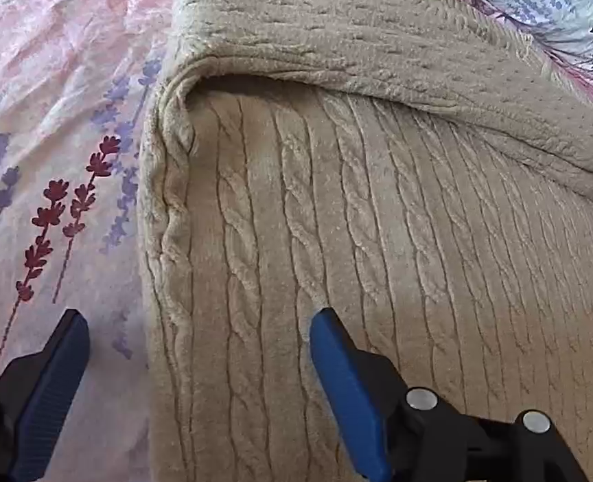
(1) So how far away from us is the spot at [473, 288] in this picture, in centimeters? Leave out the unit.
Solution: 17.1
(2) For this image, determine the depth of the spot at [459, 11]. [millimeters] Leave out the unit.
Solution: 314
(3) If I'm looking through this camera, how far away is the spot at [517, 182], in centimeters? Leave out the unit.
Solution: 22.7
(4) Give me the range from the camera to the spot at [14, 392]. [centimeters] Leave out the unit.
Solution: 6.8
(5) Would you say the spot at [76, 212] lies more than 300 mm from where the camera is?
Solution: No.
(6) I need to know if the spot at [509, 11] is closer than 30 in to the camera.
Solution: Yes.
